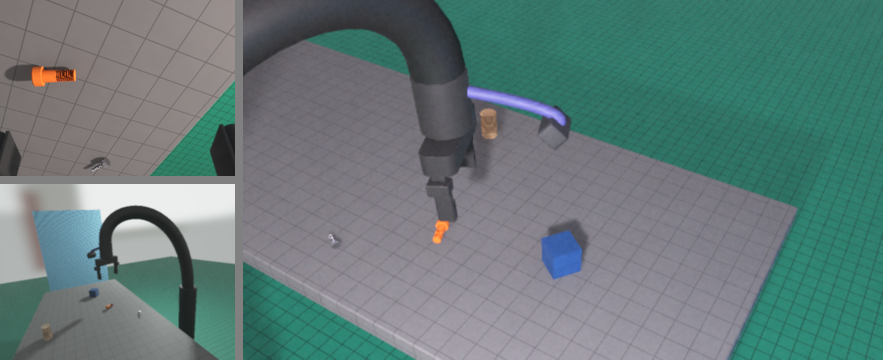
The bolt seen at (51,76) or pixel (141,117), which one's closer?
bolt seen at (51,76)
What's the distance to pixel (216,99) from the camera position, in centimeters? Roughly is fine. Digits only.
32
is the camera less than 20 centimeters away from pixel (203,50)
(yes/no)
no
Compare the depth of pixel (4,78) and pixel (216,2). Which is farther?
pixel (4,78)
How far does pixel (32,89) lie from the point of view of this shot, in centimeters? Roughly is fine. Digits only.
30
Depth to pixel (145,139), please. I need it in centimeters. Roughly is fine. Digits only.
35
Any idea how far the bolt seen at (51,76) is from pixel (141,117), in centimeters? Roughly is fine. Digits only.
11
